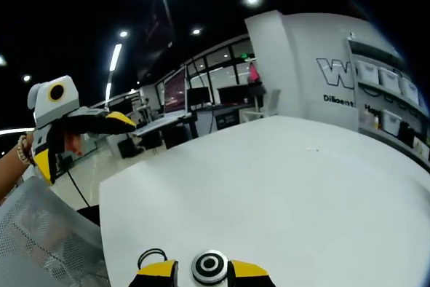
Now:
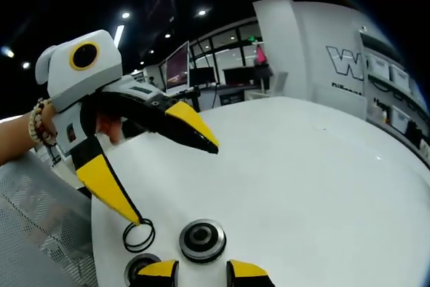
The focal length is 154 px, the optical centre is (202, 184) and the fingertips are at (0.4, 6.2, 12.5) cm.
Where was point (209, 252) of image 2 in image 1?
[216, 277]
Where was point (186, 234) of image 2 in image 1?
[197, 262]
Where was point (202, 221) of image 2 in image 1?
[210, 252]
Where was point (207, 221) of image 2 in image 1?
[214, 251]
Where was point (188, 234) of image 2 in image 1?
[199, 262]
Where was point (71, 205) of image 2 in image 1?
[74, 228]
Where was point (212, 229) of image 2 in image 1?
[219, 258]
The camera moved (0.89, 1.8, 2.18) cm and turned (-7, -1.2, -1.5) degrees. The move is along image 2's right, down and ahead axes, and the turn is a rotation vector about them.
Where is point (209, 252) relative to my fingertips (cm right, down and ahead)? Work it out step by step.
Same point in image 1: (216, 277)
Lens distortion: too large to triangulate
Depth by eye: about 11.7 cm
Right of the camera: about 0.5 cm
Down from the camera: about 5.5 cm
Offset = (right, down, depth) - fingertips = (0.5, 5.5, 11.7) - (0.4, 6.2, 12.5) = (0.1, -0.7, -0.8) cm
Between the fingers? yes
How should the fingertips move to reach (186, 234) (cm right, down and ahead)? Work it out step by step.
Same point in image 1: (197, 262)
Lens distortion: too large to triangulate
Depth by eye: about 13.4 cm
Right of the camera: about -1.5 cm
Down from the camera: about 4.5 cm
Offset = (right, down, depth) - fingertips = (-1.5, 4.5, 13.4) - (0.4, 6.2, 12.5) = (-1.9, -1.7, 0.9) cm
Between the fingers? maybe
